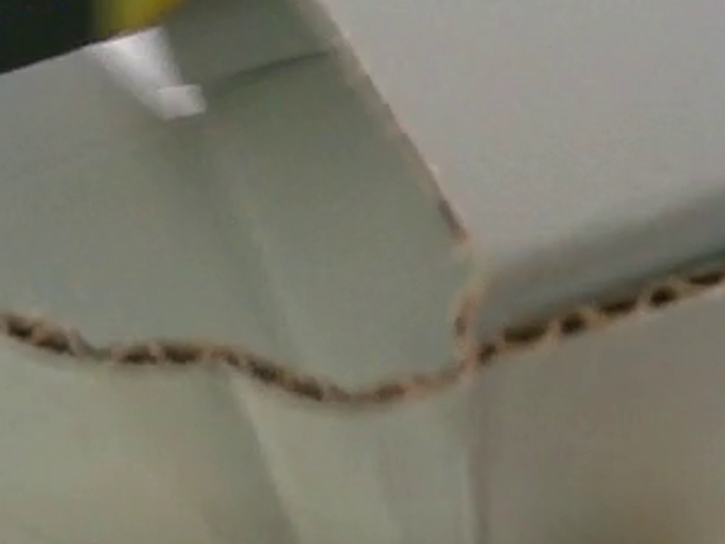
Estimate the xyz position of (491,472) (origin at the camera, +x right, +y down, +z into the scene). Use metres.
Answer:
(0.008, 0.013, 0.059)

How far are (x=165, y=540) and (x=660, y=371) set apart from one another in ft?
0.146

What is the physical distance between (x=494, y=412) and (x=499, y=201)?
0.040 feet

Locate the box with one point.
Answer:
(612, 42)

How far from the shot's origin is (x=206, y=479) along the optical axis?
6.8cm

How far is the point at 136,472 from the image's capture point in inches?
2.77

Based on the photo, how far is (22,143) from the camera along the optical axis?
15.2 centimetres

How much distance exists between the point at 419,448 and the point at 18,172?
113mm

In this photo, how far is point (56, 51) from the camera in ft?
0.441

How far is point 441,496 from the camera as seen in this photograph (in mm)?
60

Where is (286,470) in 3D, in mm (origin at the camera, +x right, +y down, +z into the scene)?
(-5, 13, 63)

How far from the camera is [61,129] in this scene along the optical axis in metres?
0.155

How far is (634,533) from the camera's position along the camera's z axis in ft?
0.244

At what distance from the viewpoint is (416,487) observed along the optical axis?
6.0cm
